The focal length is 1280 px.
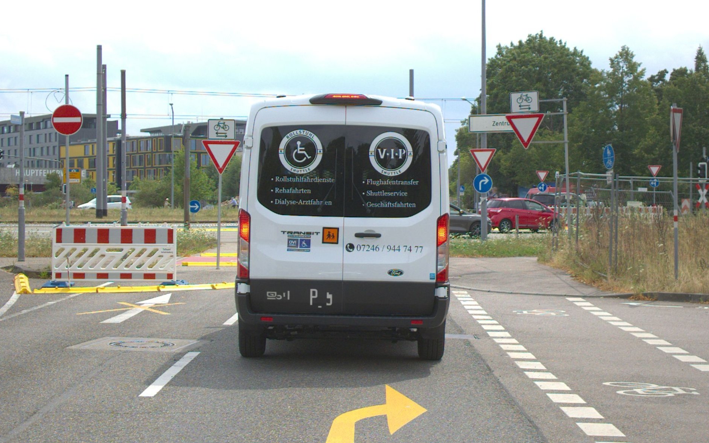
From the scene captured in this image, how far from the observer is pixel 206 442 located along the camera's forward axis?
8235 millimetres

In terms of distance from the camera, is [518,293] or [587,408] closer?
[587,408]

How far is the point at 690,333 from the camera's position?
1595 centimetres

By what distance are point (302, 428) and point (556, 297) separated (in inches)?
503

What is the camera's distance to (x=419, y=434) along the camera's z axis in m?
8.56

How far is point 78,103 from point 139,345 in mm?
12229

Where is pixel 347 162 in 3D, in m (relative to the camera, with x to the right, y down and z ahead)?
(-0.06, -0.51, 11.30)

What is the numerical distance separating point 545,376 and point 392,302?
1762 millimetres

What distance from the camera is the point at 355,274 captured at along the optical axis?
1115 centimetres

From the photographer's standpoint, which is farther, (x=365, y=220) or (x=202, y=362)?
(x=202, y=362)

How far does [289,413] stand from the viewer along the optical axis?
9.39m

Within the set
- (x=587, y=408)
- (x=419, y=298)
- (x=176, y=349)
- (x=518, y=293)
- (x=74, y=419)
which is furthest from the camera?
(x=518, y=293)

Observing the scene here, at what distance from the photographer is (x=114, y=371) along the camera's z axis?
11622mm

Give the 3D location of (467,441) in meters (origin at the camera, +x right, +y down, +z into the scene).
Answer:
(0.74, 1.42, 8.37)

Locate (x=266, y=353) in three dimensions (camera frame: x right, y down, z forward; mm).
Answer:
(-820, 1222, 11981)

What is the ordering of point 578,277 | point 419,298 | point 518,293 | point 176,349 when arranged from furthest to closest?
point 578,277, point 518,293, point 176,349, point 419,298

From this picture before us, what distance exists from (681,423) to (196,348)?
5778 millimetres

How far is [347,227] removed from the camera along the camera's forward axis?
11.2 meters

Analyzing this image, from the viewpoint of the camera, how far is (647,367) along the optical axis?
1260cm

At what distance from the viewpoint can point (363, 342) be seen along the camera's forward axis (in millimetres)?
12249

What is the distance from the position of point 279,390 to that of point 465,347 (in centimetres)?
373

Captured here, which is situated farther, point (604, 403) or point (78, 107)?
point (78, 107)

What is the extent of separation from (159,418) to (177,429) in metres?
0.47
